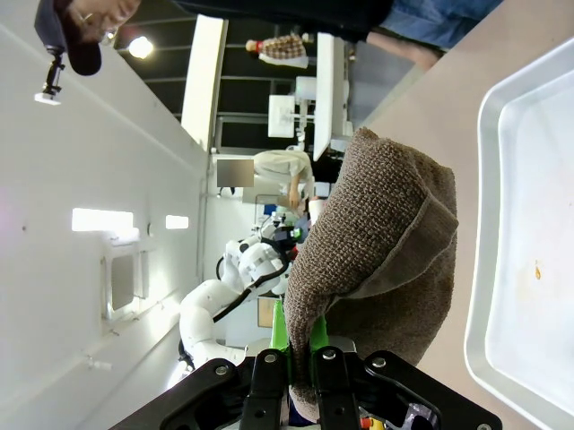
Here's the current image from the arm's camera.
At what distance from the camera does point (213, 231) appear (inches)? Roughly 211.9 inches from the viewpoint.
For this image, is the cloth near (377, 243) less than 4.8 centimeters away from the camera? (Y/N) N
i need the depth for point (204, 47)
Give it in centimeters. Approximately 508.2 centimeters.
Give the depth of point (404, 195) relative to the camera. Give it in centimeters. Approximately 11.6 centimeters.
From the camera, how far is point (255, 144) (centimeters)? I'd estimate 546.4 centimeters.
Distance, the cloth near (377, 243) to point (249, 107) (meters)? It comes to 5.656 meters.
